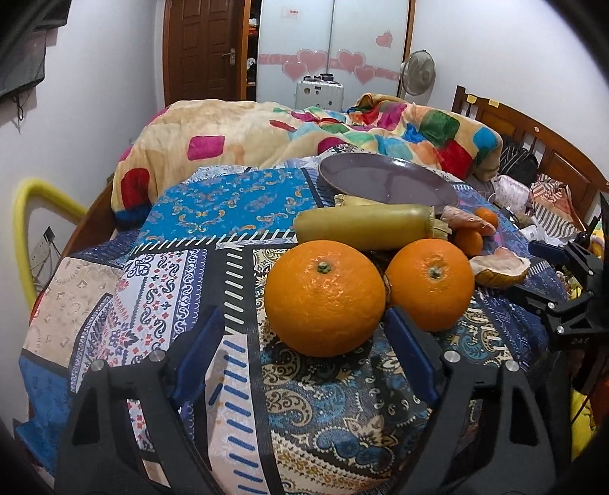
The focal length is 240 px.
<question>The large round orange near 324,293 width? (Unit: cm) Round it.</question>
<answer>6</answer>
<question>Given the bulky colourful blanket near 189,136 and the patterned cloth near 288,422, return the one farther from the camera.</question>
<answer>bulky colourful blanket</answer>
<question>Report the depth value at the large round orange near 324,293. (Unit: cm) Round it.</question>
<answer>10</answer>
